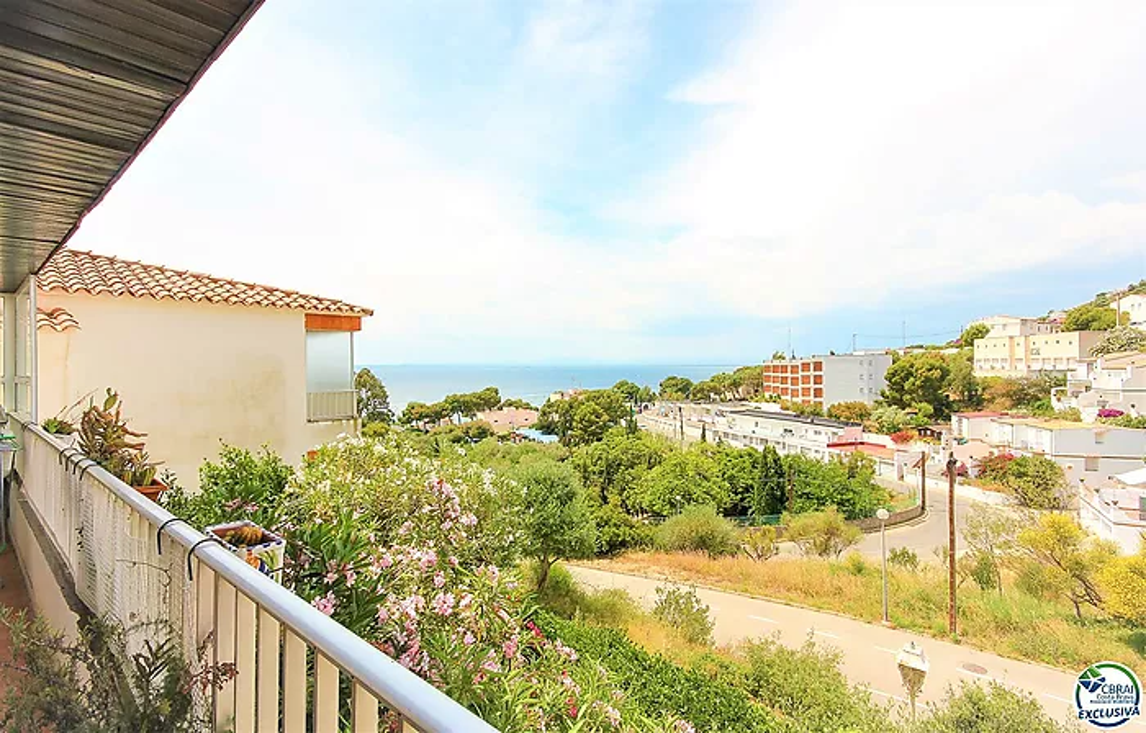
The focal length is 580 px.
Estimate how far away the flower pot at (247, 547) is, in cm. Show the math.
Edges: (205, 527), (281, 573)
Real size ~ 26.8 cm
Size in pixels = sqrt((281 - 205)**2 + (573 - 527)**2) = 89 px
Depth = focal length * real size / size in pixels = 580 * 26.8 / 89 = 174.7 cm
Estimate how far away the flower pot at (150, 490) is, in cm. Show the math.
Edges: (133, 485), (158, 501)
Real size ~ 12.4 cm
Size in pixels = sqrt((158 - 133)**2 + (501 - 485)**2) = 30 px
Depth = focal length * real size / size in pixels = 580 * 12.4 / 30 = 239.7 cm
